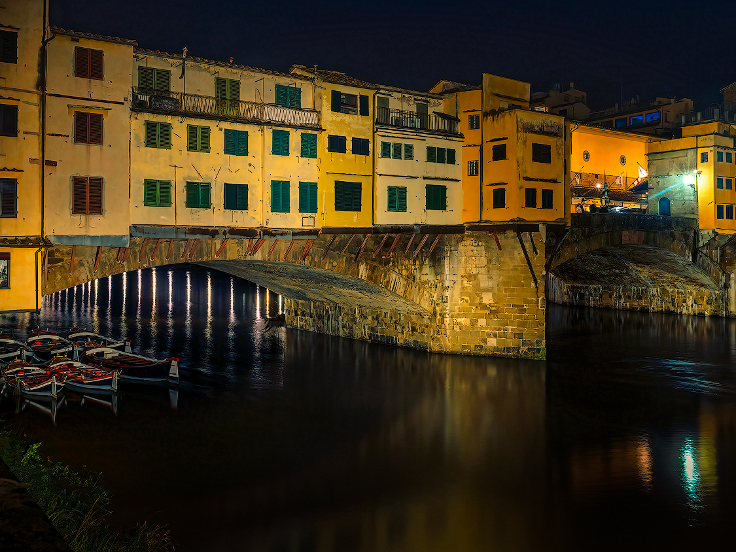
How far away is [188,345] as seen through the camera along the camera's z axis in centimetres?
4023

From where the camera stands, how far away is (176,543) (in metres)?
13.7

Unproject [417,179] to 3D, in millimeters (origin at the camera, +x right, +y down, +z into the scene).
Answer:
(2502, -4895, 31946)

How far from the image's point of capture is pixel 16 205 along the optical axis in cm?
2183

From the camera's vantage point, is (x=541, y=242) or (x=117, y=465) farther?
(x=541, y=242)

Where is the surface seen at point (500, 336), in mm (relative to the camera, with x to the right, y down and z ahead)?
(6742, 3065, 31736)

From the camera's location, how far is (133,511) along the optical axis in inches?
593

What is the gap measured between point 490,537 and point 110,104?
19377 millimetres

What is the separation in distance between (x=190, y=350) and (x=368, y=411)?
55.4 ft

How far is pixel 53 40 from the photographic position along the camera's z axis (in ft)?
72.8

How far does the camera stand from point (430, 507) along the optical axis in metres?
16.1

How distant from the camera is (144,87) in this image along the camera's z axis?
24.4 m

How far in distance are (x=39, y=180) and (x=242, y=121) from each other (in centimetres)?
788

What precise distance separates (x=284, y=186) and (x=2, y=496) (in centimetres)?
2238

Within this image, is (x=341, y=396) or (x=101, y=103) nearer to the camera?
(x=101, y=103)

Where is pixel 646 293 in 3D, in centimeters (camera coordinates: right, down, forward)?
(2478, 154, 5502)

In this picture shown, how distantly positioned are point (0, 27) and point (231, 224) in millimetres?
10162

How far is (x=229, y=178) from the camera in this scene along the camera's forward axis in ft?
86.0

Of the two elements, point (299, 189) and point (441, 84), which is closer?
point (299, 189)

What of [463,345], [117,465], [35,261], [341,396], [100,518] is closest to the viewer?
[100,518]

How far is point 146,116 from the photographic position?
24.2 m

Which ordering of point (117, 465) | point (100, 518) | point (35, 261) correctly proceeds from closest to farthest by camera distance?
point (100, 518), point (117, 465), point (35, 261)

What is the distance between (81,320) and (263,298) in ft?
75.2
